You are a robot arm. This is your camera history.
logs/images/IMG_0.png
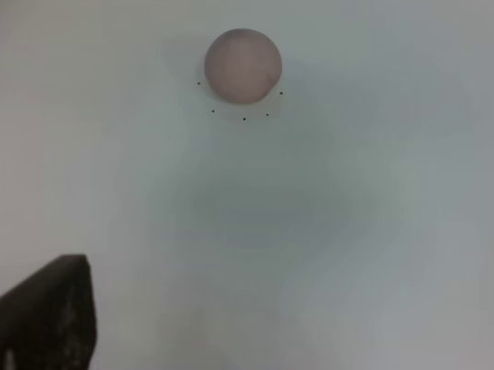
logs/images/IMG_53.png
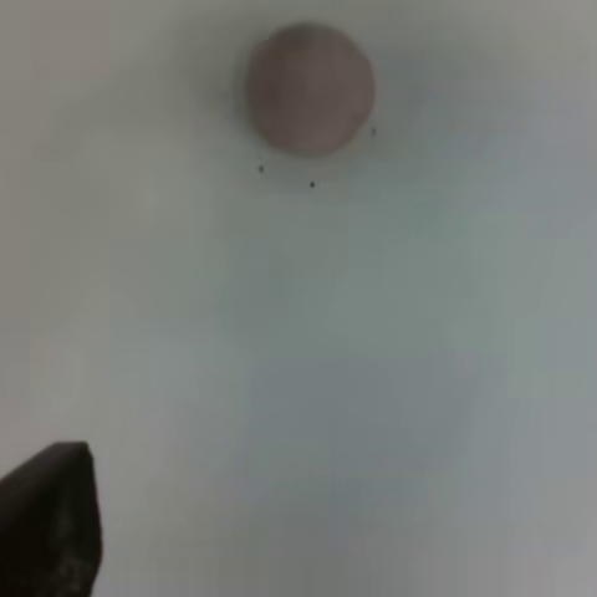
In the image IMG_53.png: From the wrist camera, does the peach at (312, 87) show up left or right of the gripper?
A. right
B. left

B

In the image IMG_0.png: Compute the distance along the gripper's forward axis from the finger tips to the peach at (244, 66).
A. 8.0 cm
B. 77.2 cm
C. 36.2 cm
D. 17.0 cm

C

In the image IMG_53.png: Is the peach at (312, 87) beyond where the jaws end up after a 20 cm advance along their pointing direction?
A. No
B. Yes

B

